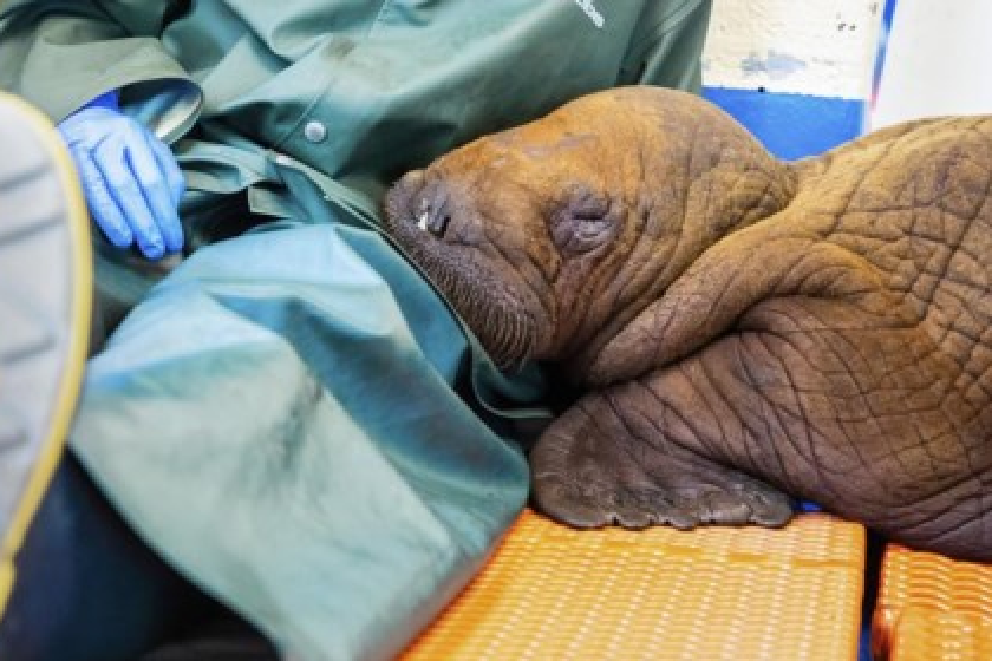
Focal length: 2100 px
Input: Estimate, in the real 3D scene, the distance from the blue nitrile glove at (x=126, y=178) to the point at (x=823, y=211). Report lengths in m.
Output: 0.60 meters.
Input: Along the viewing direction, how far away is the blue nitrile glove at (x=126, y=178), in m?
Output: 1.74 meters.
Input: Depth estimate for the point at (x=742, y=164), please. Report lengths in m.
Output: 1.89 meters.
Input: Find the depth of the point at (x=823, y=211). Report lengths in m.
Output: 1.84 meters.
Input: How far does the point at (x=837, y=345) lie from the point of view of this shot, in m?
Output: 1.80 meters.
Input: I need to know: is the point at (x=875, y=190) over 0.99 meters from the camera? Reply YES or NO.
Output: YES.
